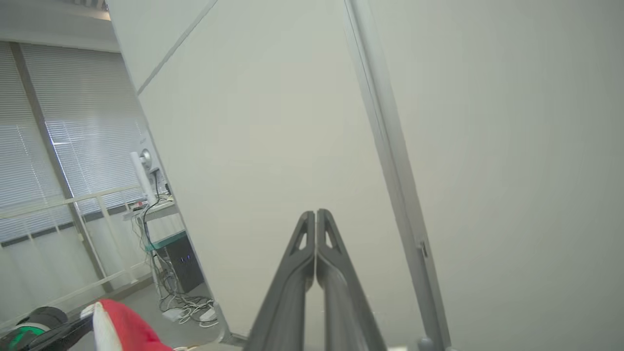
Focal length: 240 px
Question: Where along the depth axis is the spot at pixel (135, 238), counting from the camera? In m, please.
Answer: Close to 2.314 m.

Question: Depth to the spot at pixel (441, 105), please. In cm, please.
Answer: 43.7 cm.

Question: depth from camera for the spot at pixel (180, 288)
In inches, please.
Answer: Somewhere near 69.4 in.

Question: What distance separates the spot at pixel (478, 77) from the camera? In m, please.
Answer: Maybe 0.395 m.

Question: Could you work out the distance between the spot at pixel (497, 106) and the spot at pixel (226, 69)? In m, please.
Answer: Looks like 0.707 m.

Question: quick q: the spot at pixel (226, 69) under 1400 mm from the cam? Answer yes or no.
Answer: Yes

